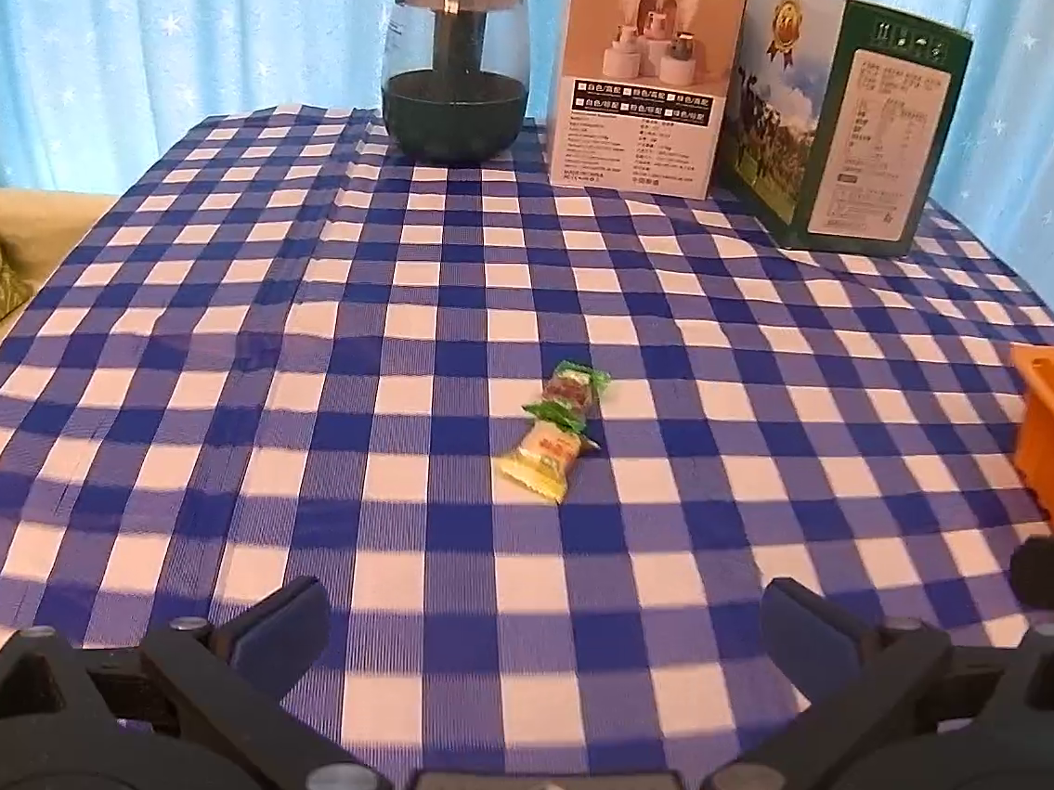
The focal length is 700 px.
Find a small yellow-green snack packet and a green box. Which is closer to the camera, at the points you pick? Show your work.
Small yellow-green snack packet: at (541, 462), depth ≈ 30.7 cm
Green box: at (845, 90), depth ≈ 41.9 cm
Comparison: 30.7 < 41.9
Closer: small yellow-green snack packet
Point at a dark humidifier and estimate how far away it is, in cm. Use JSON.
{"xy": [459, 19], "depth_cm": 49.8}
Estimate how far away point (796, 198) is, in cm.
48.0
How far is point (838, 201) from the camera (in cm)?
48.3
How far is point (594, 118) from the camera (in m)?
0.511
